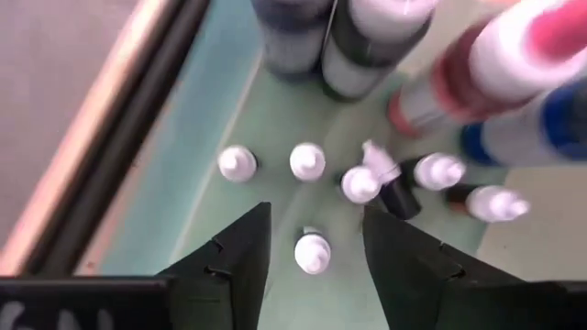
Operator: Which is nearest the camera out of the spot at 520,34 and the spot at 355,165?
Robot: The spot at 520,34.
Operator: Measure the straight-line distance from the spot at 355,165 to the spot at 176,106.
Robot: 116 millimeters.
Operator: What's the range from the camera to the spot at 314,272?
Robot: 138 millimeters.
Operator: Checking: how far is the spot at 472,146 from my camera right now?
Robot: 171 millimeters.
